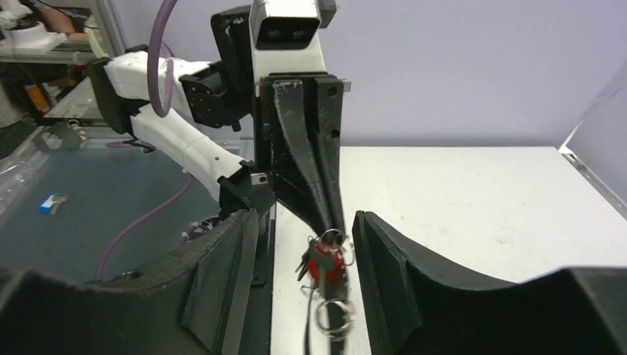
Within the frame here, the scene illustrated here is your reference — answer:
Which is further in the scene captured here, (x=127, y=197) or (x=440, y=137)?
(x=440, y=137)

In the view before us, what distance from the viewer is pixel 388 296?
0.091 meters

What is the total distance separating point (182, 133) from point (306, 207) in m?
0.337

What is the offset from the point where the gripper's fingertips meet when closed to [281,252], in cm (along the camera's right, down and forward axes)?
(-4.8, 11.1, 40.2)

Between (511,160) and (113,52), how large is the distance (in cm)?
89.2

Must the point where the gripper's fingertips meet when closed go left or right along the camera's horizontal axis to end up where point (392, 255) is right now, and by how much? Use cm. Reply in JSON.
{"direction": "right", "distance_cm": 2.6}

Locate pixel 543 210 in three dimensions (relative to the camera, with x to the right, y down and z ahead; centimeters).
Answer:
(47.7, 6.9, 65.1)

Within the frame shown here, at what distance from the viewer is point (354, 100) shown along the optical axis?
2.370 feet

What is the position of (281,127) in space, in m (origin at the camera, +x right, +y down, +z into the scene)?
(-0.022, -0.036, 0.235)

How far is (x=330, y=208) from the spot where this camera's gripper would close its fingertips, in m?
0.082

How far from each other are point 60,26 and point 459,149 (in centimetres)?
137.2

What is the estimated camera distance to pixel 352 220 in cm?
61.0

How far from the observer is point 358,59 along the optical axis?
657 mm

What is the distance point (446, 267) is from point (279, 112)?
17.4 centimetres

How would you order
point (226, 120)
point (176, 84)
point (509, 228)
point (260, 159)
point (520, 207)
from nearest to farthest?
point (260, 159) < point (226, 120) < point (176, 84) < point (509, 228) < point (520, 207)

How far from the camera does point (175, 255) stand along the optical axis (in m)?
0.090

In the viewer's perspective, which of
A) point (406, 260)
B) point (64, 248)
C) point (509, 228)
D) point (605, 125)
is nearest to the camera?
point (406, 260)

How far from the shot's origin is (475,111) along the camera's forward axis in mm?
758

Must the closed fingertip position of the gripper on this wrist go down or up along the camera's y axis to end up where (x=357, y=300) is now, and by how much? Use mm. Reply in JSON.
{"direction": "down", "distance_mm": 172}

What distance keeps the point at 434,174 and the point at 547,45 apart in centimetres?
34.8

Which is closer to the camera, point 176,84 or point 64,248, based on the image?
point 176,84

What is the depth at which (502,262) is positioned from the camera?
0.554 m

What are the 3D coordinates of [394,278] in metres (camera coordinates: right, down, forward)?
(0.022, 0.027, 0.084)

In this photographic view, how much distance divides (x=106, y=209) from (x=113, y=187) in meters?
0.060

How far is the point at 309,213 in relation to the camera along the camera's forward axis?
240 mm

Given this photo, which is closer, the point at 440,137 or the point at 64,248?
the point at 64,248

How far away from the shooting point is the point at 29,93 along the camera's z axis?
2.021 meters
